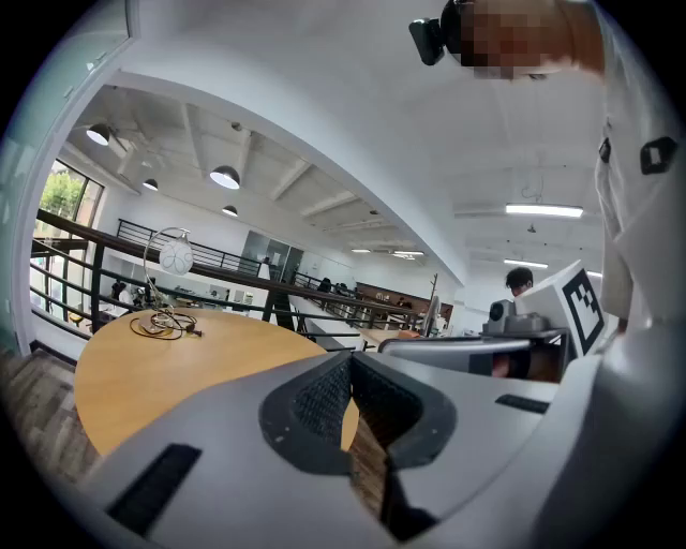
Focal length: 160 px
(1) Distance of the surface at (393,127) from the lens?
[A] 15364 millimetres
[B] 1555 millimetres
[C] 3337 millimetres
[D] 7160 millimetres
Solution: B
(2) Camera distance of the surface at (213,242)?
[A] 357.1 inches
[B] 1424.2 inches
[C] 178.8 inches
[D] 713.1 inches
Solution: C
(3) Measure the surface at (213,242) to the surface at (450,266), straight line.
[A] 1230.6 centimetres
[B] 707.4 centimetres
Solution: B
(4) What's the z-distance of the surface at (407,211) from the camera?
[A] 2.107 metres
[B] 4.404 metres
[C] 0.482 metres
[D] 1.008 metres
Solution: A
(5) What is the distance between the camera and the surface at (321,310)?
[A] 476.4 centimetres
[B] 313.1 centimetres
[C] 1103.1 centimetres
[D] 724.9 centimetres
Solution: A
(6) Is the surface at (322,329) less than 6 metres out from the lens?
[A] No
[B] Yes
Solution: B
